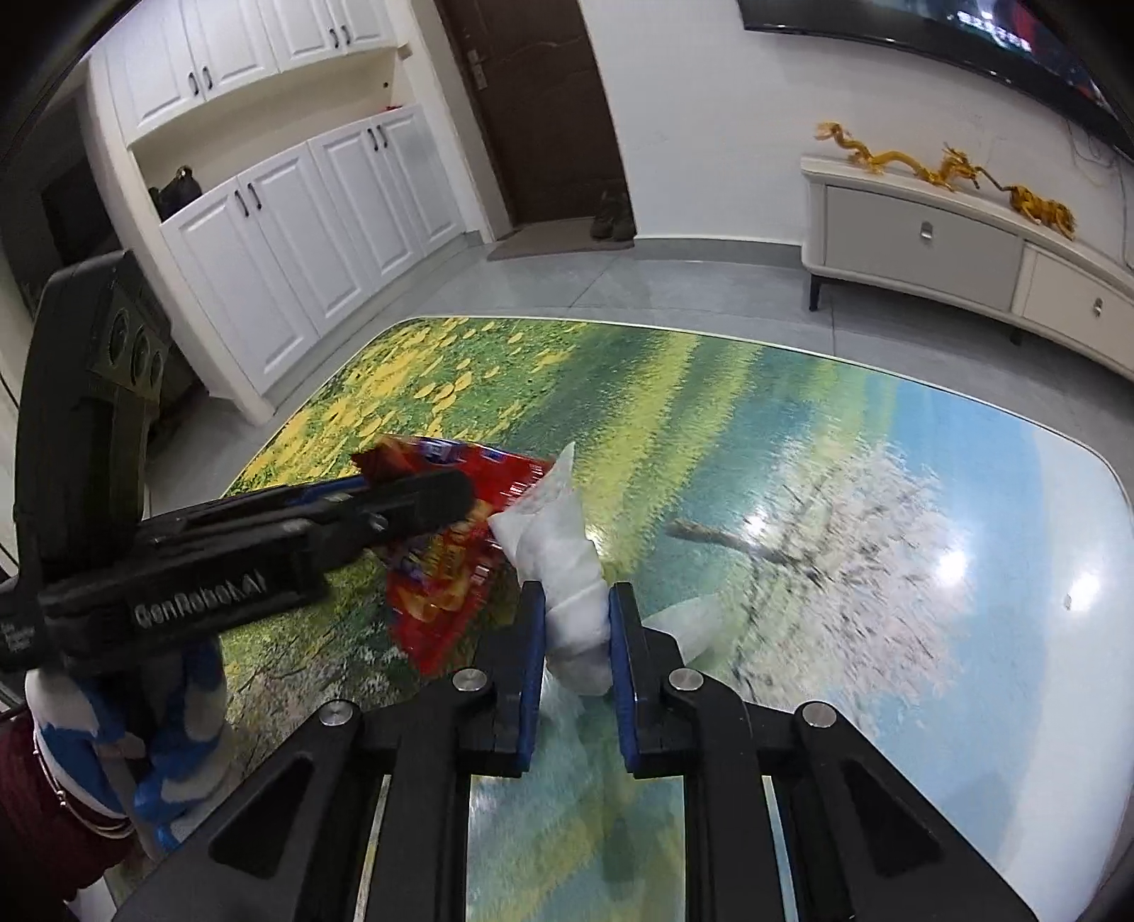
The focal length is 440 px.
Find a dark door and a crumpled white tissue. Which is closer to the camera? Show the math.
Dark door: pixel (539, 107), depth ≈ 154.9 cm
Crumpled white tissue: pixel (568, 568), depth ≈ 11.7 cm
Depths: 11.7 < 154.9
Answer: crumpled white tissue
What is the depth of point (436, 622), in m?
0.127
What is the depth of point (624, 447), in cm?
19.4
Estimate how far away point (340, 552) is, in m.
0.095
